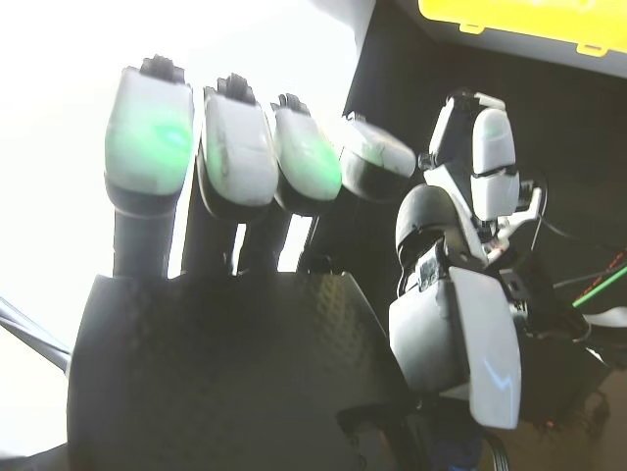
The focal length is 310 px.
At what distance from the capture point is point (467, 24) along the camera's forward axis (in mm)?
365

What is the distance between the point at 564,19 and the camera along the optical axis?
302 mm
